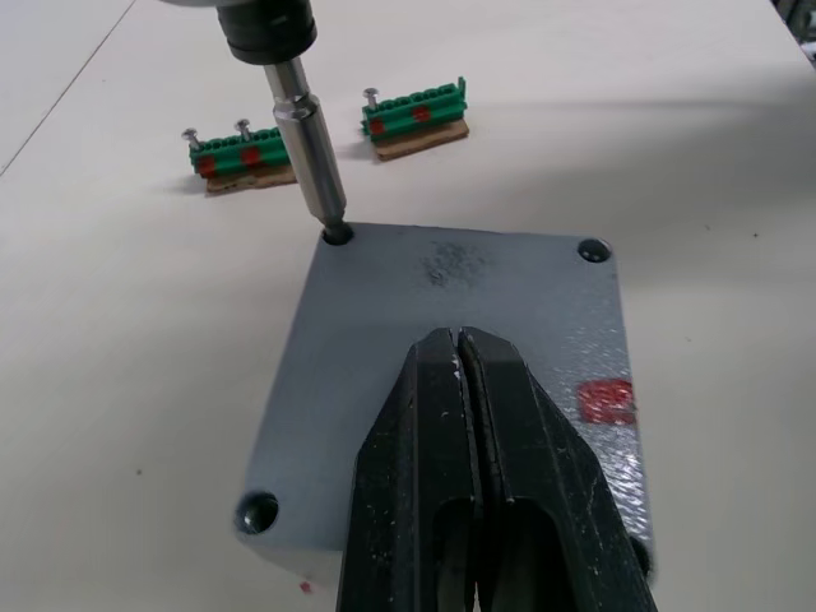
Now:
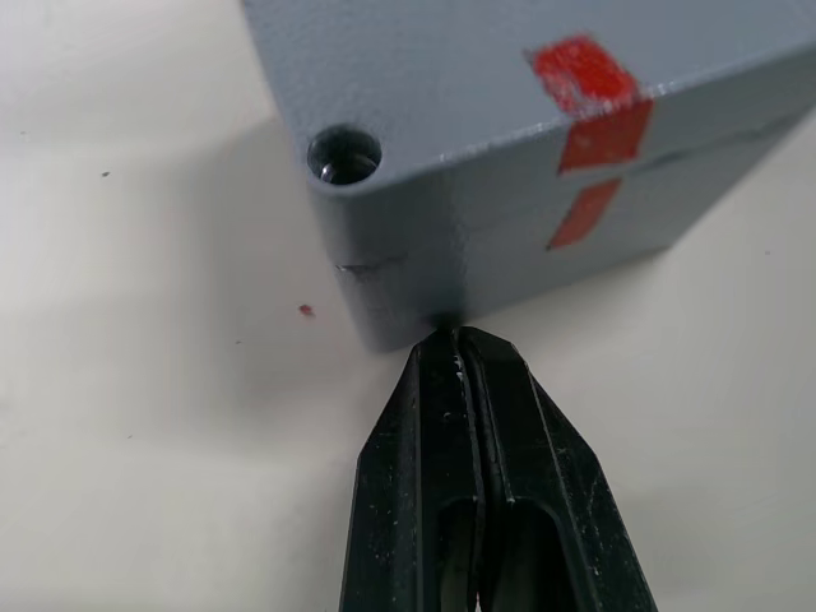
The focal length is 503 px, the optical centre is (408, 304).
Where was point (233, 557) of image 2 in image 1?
out of view
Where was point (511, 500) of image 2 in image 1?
on the gripper
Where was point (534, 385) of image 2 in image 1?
on the gripper
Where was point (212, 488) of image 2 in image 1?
out of view
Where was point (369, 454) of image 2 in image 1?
on the gripper
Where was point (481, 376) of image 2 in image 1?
on the gripper
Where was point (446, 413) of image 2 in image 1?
on the gripper
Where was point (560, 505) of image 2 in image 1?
on the gripper
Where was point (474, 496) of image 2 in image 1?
on the gripper
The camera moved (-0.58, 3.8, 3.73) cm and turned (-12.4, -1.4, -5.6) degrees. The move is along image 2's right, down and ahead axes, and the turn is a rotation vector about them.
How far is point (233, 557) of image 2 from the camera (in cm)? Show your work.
Match in image 1: out of view, so can't triangulate
Depth by eye ≈ 8.8 cm
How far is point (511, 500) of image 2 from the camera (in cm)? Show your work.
Match in image 1: it moves with the camera, so can't triangulate
Depth by eye ≈ 5.7 cm
